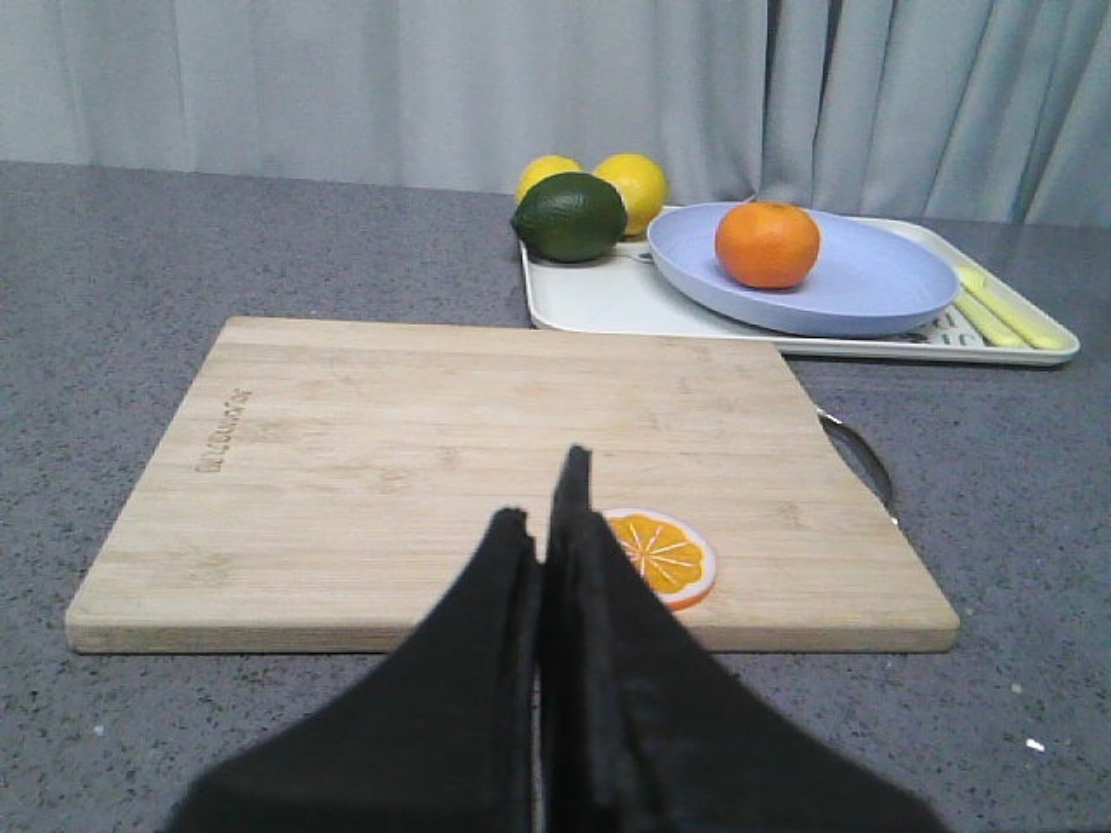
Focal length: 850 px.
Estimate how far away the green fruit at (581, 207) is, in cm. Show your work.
Real size ≈ 7.6 cm
Edges: (535, 254), (607, 182)
Apparent size = √((607 - 535)² + (254 - 182)²) = 102 px
Depth = focal length × real size / apparent size = 850 × 7.6 / 102 = 63.3 cm
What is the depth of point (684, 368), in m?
0.493
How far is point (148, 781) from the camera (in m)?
0.261
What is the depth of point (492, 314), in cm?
57.5
